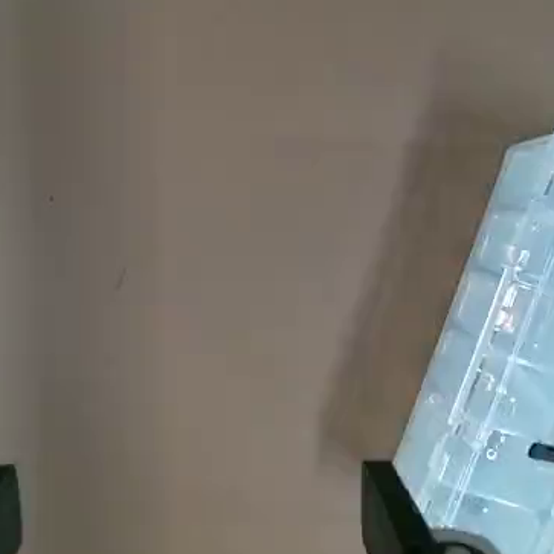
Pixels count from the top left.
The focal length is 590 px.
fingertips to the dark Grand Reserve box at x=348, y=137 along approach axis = No dark Grand Reserve box in view.
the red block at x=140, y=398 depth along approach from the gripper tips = No red block visible.
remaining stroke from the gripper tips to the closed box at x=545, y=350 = 12.4 in.
